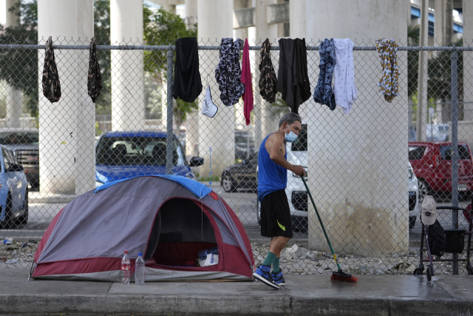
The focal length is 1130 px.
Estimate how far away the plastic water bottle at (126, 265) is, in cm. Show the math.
Edges: (125, 250), (125, 284)
True span ≈ 35.1 cm
Apparent span = 284 − 250 = 34 px
Distance from the camera = focal length × true span / apparent span = 1130 × 35.1 / 34 = 1166.6 cm
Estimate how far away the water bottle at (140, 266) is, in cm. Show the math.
Edges: (140, 252), (139, 284)
True span ≈ 33.7 cm
Apparent span = √((140 − 139)² + (284 − 252)²) = 32 px
Distance from the camera = focal length × true span / apparent span = 1130 × 33.7 / 32 = 1190.0 cm
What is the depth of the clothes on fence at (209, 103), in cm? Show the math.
Edges: (209, 86), (205, 115)
True span ≈ 34.0 cm
Apparent span = √((209 − 205)² + (115 − 86)²) = 29 px
Distance from the camera = focal length × true span / apparent span = 1130 × 34.0 / 29 = 1324.8 cm
